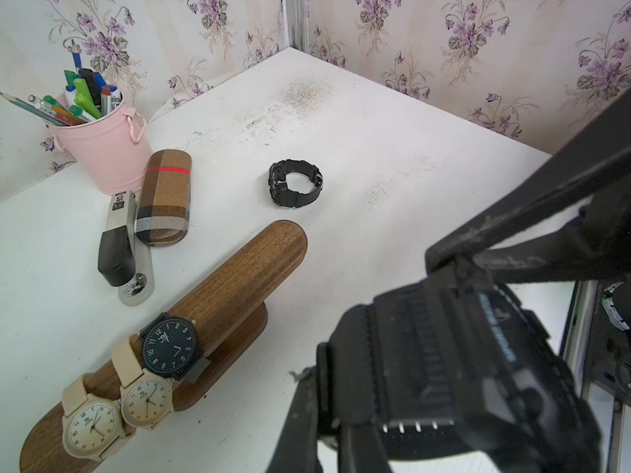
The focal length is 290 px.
Input: I'd like to know the width of the stapler at pixel [124, 258]. Roughly is fine.
Output: about 60 mm
Input: If you stretched a string from the chunky black sport watch at pixel [287, 197] straight to the stapler at pixel [124, 258], how long would it be? Roughly is fine.
Output: about 199 mm
Input: real length of the stapler at pixel [124, 258]? Roughly is fine.
Output: about 142 mm
